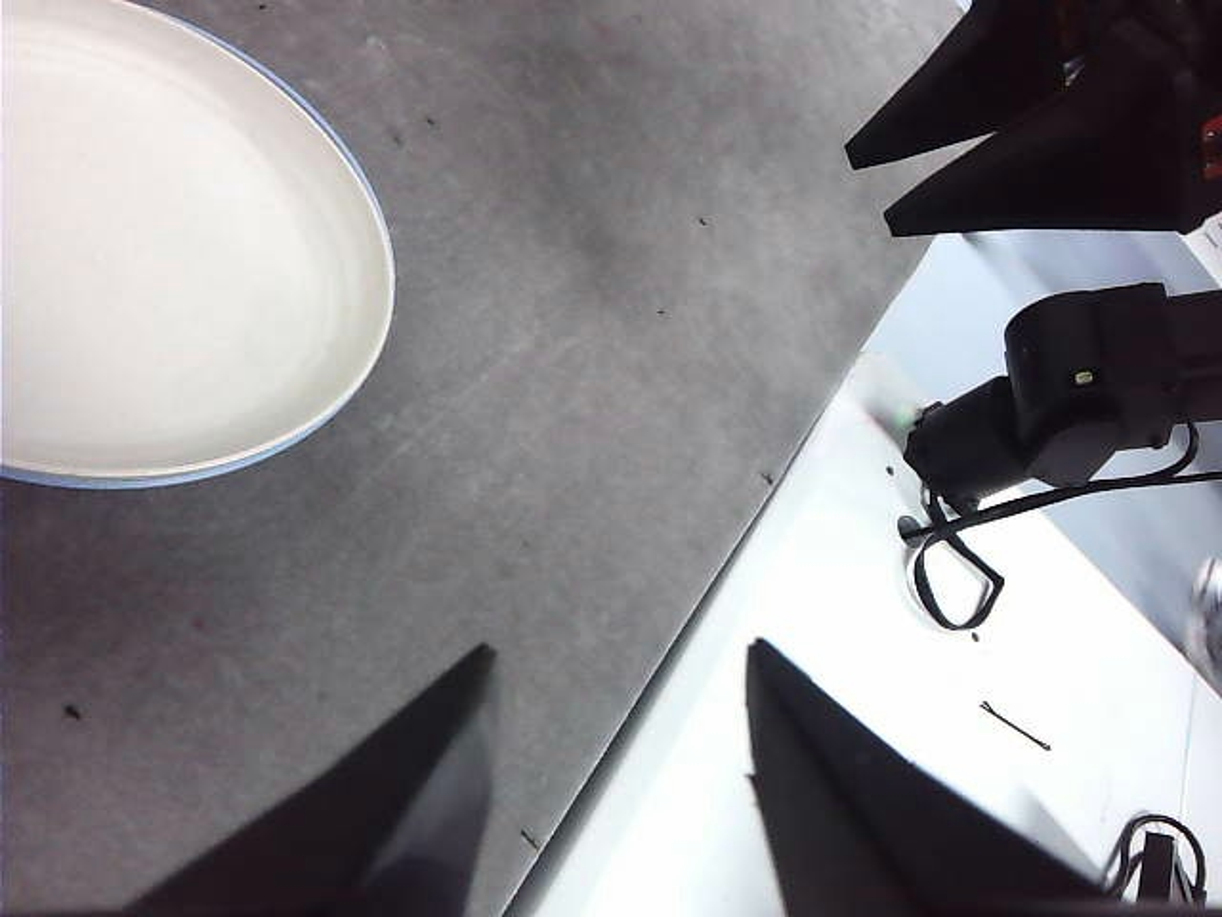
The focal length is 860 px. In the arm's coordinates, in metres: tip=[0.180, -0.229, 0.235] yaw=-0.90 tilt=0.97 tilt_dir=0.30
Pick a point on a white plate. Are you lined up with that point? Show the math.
White plate: pixel (161, 251)
Where the gripper would land, going straight down: (326, 835)
Gap right in the image ≈ -0.095 m
Gap up in the image ≈ 0.186 m
Image right, in the arm's axes = (cos(yaw), sin(yaw)) = (cos(-0.90), sin(-0.90)) = (0.622, -0.783)
Image up, in the arm's axes = (-sin(yaw), cos(yaw)) = (0.783, 0.622)
Move = gap right × image right + gap up × image up = -0.095 × (0.622, -0.783) + 0.186 × (0.783, 0.622) = (0.087, 0.190) m
New position = tip + move = (0.180, -0.229) + (0.087, 0.190) = (0.267, -0.039) m
Distance to move = √(0.087² + 0.190²) = 0.209 m
Lined up (within 0.02 m)? 0.209 ≥ 0.02, so no
